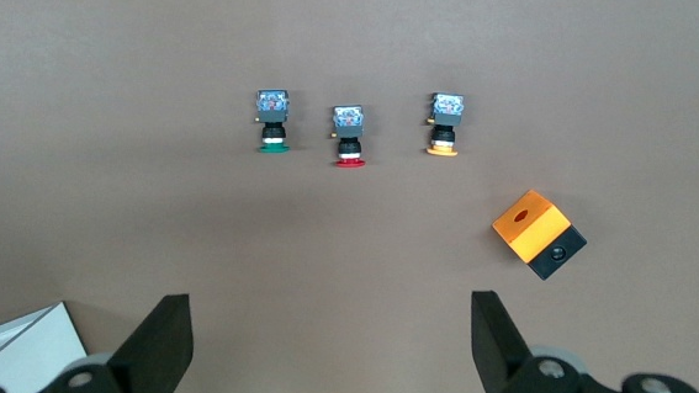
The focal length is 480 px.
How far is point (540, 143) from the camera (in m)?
0.62
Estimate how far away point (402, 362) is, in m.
0.67
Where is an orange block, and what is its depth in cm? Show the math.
Location: (534, 221)
Edge pixels: (509, 244), (553, 204)
Span in pixels = sqrt((553 - 509)^2 + (244 - 204)^2) = 59 px
True span: about 7.0 cm
Distance = focal length * true span / span in pixels = 480 * 7.0 / 59 = 56.9 cm
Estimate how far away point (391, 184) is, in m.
0.63
